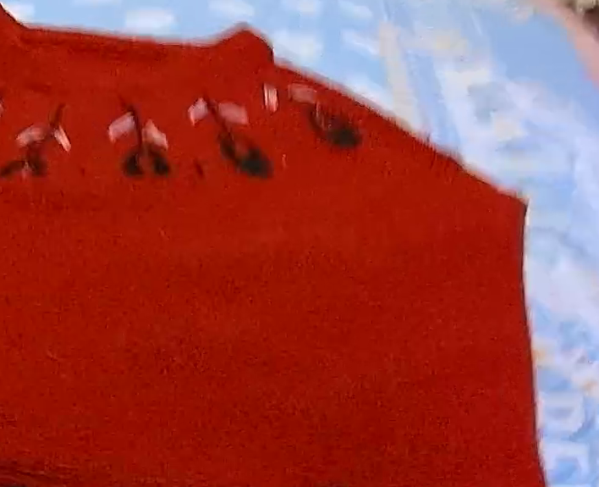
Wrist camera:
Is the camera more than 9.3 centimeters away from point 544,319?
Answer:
yes
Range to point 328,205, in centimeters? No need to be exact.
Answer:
Depth: 20 centimeters.
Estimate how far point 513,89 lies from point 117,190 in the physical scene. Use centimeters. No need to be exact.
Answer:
About 35 centimeters.
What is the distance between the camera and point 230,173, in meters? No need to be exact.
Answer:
I'd say 0.20 meters.
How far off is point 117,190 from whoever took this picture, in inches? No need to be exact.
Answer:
7 inches, roughly.
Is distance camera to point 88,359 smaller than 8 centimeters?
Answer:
no
